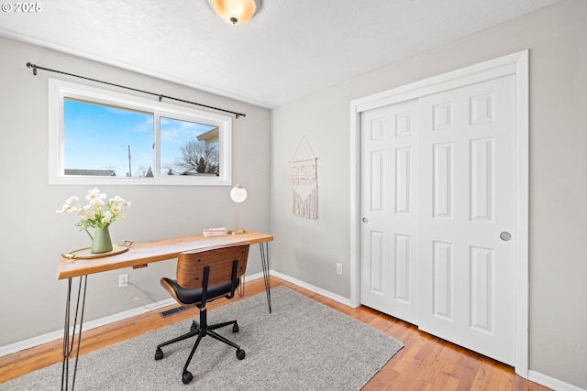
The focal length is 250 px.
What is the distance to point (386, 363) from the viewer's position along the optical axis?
6.02 feet

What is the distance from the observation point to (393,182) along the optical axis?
2455 millimetres

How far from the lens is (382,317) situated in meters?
2.50

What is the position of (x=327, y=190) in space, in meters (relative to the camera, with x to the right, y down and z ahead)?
(0.41, -0.05, 2.98)

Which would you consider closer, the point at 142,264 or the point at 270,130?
the point at 142,264

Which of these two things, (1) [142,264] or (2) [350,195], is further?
(2) [350,195]

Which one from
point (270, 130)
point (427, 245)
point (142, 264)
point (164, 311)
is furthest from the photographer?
point (270, 130)

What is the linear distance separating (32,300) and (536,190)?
389 cm

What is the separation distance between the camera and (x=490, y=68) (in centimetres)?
183

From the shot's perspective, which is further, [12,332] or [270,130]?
[270,130]

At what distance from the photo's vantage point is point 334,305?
2.78m

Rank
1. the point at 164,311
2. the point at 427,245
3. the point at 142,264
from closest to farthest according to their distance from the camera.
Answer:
the point at 142,264 → the point at 427,245 → the point at 164,311

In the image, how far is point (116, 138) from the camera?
256cm

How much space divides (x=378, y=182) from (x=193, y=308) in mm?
2375

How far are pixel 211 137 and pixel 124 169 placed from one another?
1.07m

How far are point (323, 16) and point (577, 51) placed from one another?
1.58m

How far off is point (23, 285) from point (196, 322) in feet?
4.59

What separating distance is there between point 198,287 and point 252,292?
147 centimetres

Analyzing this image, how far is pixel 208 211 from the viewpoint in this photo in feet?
10.2

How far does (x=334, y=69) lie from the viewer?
8.21ft

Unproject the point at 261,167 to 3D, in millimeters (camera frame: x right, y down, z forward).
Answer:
(-462, -415, 3666)

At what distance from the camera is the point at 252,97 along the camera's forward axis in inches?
130

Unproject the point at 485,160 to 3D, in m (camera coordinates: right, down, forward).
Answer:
(1.44, -0.26, 1.88)
